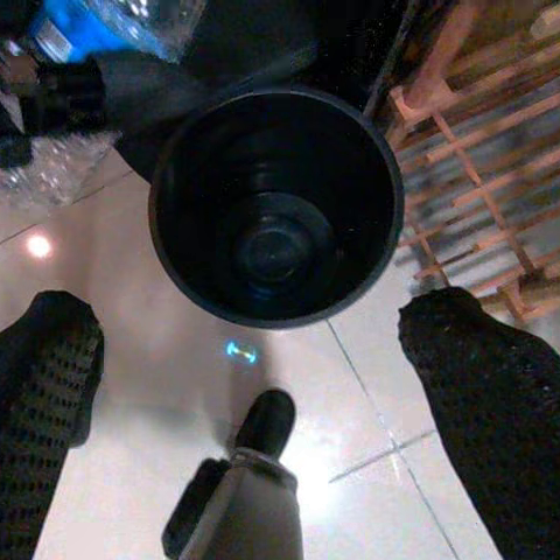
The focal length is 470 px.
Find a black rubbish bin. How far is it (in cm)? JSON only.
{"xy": [277, 207], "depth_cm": 64.8}
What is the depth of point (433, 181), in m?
0.63
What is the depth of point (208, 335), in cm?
66.5
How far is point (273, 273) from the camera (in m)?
0.65
